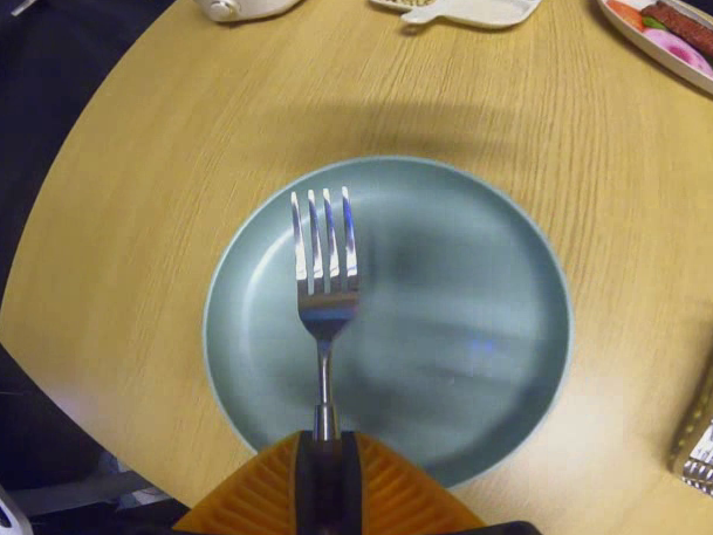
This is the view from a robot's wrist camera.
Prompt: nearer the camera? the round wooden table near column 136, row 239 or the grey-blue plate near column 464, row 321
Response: That's the grey-blue plate.

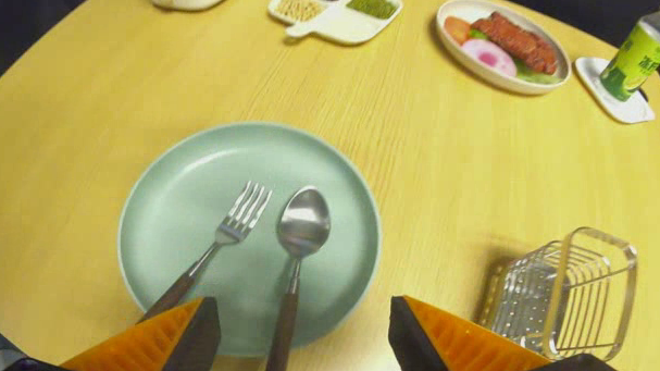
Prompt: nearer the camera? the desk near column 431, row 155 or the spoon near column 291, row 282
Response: That's the spoon.

